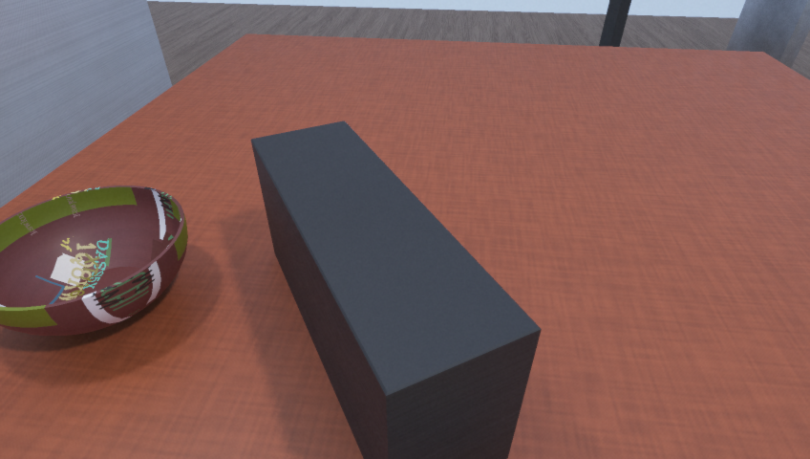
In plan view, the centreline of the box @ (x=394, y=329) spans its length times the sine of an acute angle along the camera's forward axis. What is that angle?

64°.

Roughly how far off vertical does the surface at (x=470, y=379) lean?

0°.

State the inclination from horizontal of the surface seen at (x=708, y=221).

0°.

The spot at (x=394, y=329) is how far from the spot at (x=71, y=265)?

274 millimetres.

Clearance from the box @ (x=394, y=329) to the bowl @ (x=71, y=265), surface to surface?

50 millimetres.

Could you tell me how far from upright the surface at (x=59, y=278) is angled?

54°.

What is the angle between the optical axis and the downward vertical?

53°.

